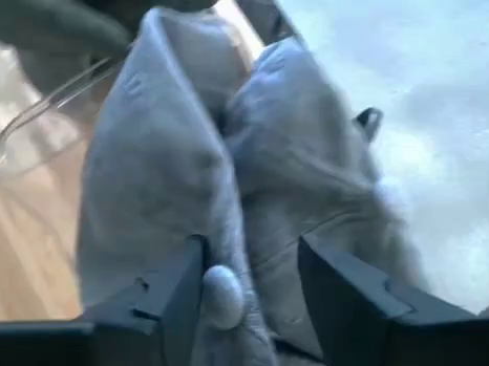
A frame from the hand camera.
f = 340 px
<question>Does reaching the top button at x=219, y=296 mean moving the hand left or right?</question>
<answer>Left.</answer>
